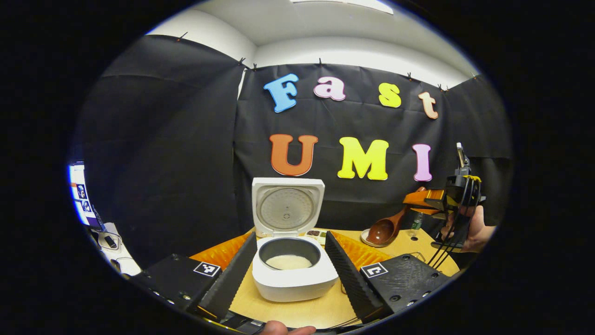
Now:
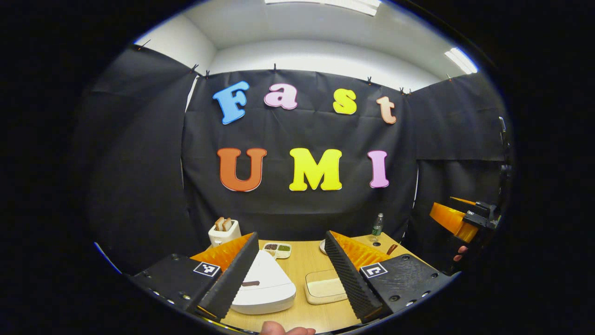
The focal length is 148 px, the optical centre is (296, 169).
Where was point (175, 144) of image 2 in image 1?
[226, 129]
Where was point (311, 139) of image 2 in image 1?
[359, 129]
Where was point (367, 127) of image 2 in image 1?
[411, 120]
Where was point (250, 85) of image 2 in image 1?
[299, 77]
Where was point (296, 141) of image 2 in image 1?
[346, 130]
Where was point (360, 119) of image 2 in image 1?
[405, 112]
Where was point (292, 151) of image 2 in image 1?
[341, 140]
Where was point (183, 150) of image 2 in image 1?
[235, 135]
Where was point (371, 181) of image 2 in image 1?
[415, 174]
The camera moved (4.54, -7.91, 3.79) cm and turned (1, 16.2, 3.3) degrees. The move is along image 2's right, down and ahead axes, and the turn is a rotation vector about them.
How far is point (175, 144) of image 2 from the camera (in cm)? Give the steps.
In image 1: (226, 129)
Lens distortion: too large to triangulate
Depth ≈ 68.2 cm
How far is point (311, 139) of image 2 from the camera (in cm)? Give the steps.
In image 1: (359, 129)
Lens distortion: too large to triangulate
Depth ≈ 89.2 cm
